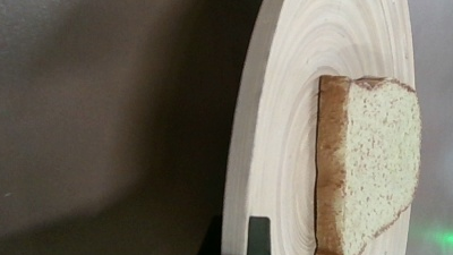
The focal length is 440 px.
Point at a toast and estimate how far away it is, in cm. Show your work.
Position in the image: (370, 163)
Edges: (363, 252), (370, 77)
Apparent span = sqrt((370 - 363)^2 + (252 - 77)^2) = 175 px
Physical span ≈ 11.0 cm
Depth = focal length * physical span / apparent span = 440 * 11.0 / 175 = 27.7 cm
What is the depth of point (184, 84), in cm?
20.0
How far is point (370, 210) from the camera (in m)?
0.284
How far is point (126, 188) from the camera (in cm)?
17.7
